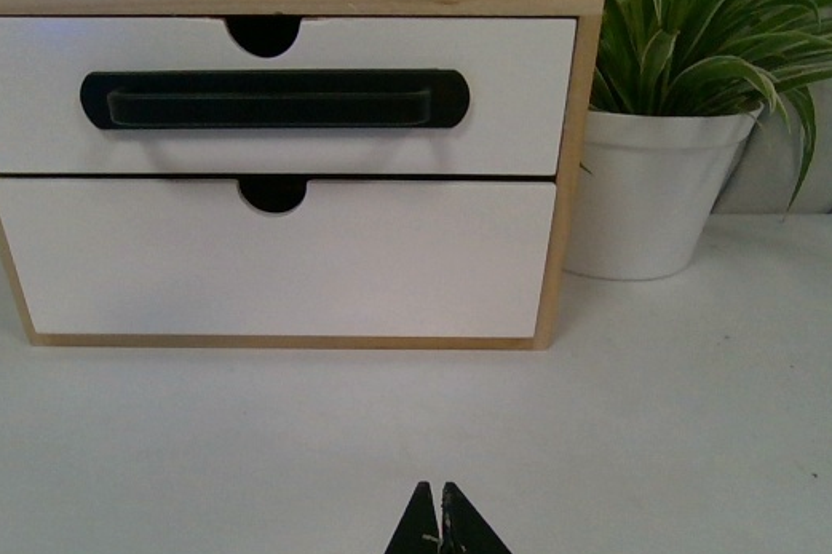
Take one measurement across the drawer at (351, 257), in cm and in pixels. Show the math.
Physical size ≈ 32.2 cm
Endpoints: (11, 255), (543, 259)
Apparent size = √((543 - 11)² + (259 - 255)²) = 532 px
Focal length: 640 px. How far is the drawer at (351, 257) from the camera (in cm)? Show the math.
Depth = focal length · physical size / apparent size = 640 · 32.2 / 532 = 38.7 cm
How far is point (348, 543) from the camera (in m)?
0.285
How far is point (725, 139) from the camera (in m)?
0.452
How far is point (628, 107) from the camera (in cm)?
49.0
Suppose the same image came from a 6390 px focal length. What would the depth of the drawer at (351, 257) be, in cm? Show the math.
Depth = focal length · physical size / apparent size = 6390 · 32.2 / 532 = 386.8 cm
